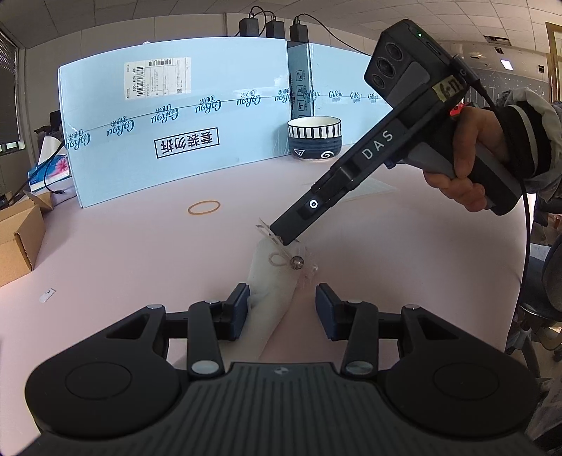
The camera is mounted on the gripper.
<question>Compare the depth of the pale blue carton at (183, 119) and the pale pink counter at (141, 252). Which is farther?
A: the pale blue carton
B: the pale pink counter</question>
<answer>A</answer>
<question>how far away is the striped ceramic bowl at (314, 137) from the camera in this shot
A: 48.5 cm
B: 23.7 cm</question>
<answer>A</answer>
<question>In this picture, how far from the camera is the round metal bead at (297, 263)?
A: 42.3 cm
B: 19.9 cm</question>
<answer>B</answer>
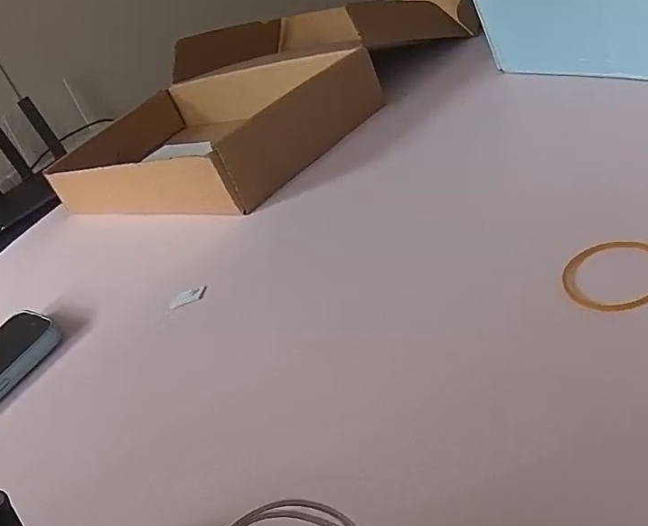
<question>Compare the depth of the surface at (643, 280) and the surface at (354, 236). Which is farther?
A: the surface at (354, 236)
B: the surface at (643, 280)</question>
<answer>A</answer>
<question>how far away is the surface at (165, 196) from the camera in this shot
A: 13.3 cm
B: 25.2 cm
C: 47.8 cm</question>
<answer>C</answer>
<question>In this picture, how far from the camera is the surface at (177, 317)?
A: 20.6 cm
B: 7.0 cm
C: 35.3 cm
D: 12.1 cm</question>
<answer>C</answer>
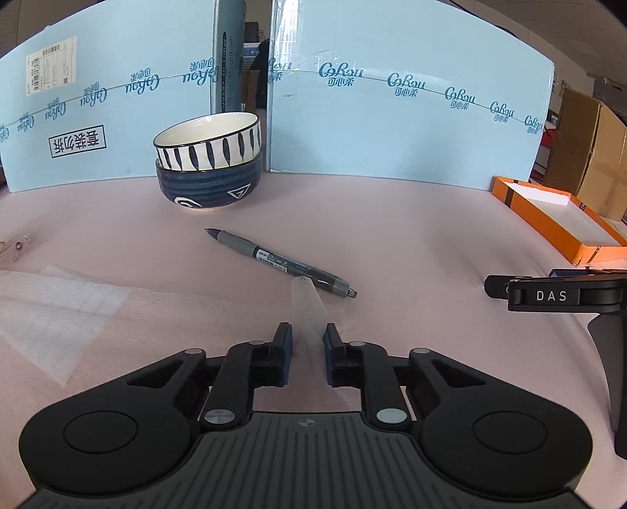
<question>Compare the depth of the surface at (129, 85) and the pen at (280, 260). Which is farther?
A: the surface at (129, 85)
B: the pen at (280, 260)</question>
<answer>A</answer>
<question>how far away is the surface at (248, 465) from the camera in this shot
A: 6.5 cm
B: 4.3 cm</question>
<answer>B</answer>
<question>In this picture, how far from the camera is the surface at (321, 259)?
A: 36.7 cm
B: 57.3 cm
C: 23.5 cm</question>
<answer>C</answer>
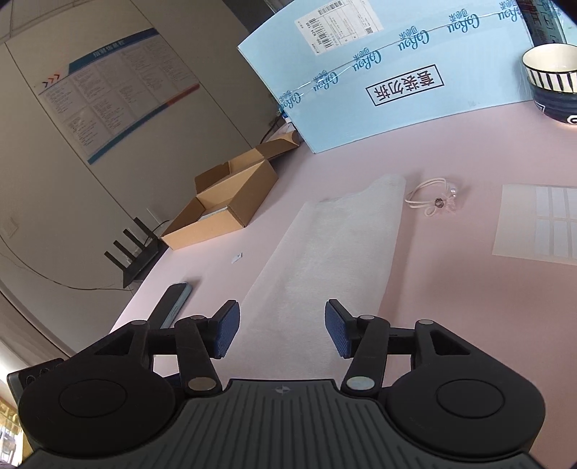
<question>Compare the depth of the bench at (433, 289) and the folded shopping bag at (325, 245). Which is farther?
A: the folded shopping bag
B: the bench</question>
<answer>A</answer>
<question>how far away is the surface at (242, 77) from the camera in this shot
A: 1306.7 cm
B: 229.2 cm
C: 731.4 cm
D: 409.4 cm</question>
<answer>B</answer>
<question>In this picture, how far from the camera is the surface at (436, 206)?
A: 22.8 cm
B: 37.5 cm</question>
<answer>A</answer>
